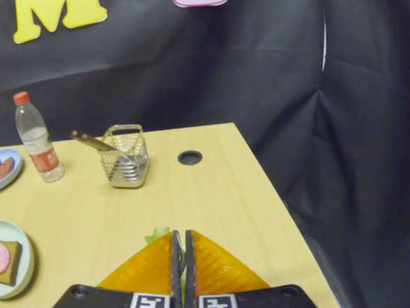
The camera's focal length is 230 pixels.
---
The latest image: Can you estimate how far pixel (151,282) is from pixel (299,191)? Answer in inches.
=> 41
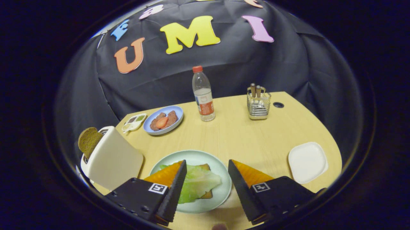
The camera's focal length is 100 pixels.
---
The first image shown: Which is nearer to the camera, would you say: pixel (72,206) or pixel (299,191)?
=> pixel (72,206)
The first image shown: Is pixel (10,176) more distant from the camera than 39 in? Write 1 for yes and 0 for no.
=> 0
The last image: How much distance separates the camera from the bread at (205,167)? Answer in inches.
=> 9
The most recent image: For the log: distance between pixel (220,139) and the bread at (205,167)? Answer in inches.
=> 5
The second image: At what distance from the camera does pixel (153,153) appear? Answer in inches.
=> 12
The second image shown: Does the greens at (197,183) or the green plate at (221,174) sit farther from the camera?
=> green plate
